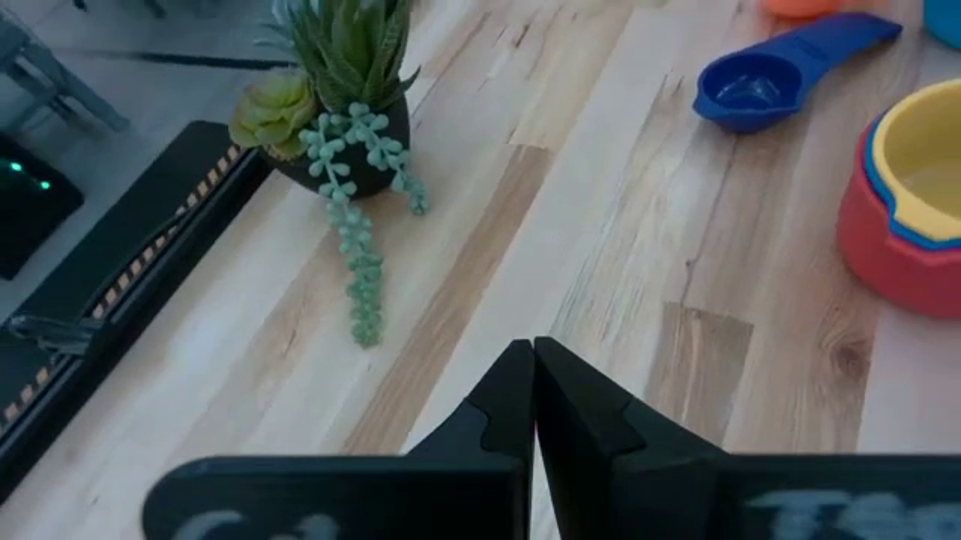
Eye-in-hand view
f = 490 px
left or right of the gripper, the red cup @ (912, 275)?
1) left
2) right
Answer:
2
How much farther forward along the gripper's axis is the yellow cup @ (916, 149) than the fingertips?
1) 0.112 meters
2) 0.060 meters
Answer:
1
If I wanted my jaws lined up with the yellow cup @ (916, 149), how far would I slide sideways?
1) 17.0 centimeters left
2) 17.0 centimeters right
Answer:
2
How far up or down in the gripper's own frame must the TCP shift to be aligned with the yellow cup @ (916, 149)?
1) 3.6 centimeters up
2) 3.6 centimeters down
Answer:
1
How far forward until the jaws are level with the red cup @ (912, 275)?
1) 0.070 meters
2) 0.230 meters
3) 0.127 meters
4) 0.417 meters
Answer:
1
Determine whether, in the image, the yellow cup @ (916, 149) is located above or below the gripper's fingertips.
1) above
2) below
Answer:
1
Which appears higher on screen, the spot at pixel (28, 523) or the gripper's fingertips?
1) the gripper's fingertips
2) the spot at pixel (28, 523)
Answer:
1
